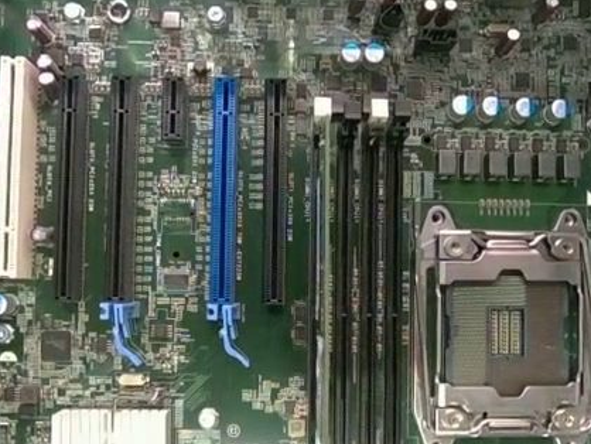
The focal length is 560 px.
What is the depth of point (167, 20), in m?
0.23
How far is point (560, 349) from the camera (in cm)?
22.8
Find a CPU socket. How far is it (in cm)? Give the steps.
Position in the image: (509, 354)
Endpoints: (510, 233), (512, 438)
Size in the image = sqrt((512 - 510)^2 + (438 - 233)^2) = 205 px
Real size: about 8.3 cm
Depth = focal length * real size / size in the image = 560 * 8.3 / 205 = 22.7 cm
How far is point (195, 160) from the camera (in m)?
0.23
